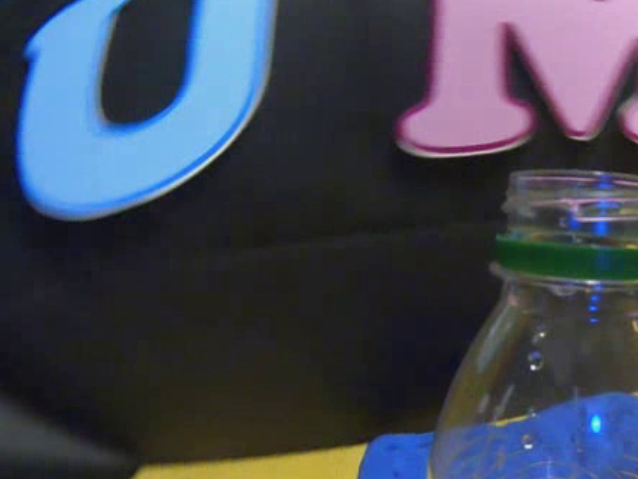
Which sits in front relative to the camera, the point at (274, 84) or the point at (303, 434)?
point at (274, 84)
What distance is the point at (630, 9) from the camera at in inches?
12.2
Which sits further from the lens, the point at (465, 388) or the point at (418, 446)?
point at (418, 446)
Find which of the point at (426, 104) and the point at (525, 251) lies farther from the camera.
point at (426, 104)
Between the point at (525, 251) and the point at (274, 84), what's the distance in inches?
13.3
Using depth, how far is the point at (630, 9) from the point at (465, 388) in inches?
16.7
